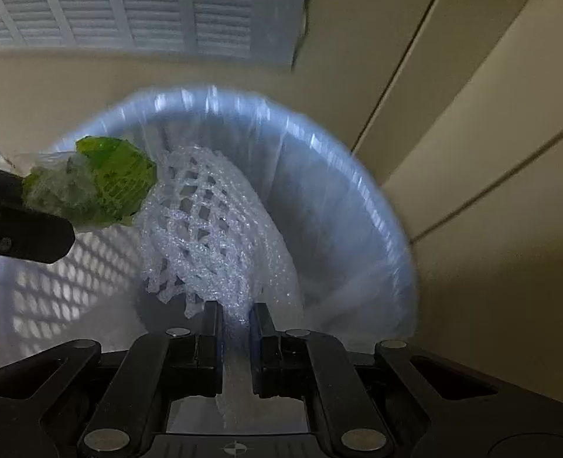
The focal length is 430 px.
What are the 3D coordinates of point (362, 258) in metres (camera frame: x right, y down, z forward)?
(0.047, 0.017, 0.254)

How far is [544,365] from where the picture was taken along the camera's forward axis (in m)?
0.134

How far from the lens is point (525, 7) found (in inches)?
6.31

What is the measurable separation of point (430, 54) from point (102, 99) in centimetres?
22.1

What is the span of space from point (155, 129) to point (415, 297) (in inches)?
7.30

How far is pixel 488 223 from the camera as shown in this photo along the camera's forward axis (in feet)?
0.633

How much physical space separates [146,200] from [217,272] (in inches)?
1.64

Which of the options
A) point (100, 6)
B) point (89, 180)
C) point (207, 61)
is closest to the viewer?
point (89, 180)

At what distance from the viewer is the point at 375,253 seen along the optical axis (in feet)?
0.800

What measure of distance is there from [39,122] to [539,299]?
0.371 m

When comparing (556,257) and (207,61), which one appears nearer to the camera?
(556,257)

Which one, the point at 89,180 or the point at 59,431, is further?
the point at 89,180

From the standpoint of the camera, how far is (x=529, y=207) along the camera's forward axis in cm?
15.9

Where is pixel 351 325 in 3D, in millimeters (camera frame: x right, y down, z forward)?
(43, 57, 257)

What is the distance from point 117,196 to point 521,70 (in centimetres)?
18.3

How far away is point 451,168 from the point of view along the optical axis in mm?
239

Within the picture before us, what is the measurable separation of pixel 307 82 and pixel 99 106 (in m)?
0.155

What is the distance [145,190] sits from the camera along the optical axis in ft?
0.536

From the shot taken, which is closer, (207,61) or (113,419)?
(113,419)

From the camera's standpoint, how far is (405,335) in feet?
0.729

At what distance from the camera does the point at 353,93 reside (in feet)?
0.841

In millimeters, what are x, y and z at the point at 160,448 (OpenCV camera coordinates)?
(-16, 31, 54)

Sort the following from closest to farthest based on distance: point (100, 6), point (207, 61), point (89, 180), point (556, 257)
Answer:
point (556, 257)
point (89, 180)
point (100, 6)
point (207, 61)
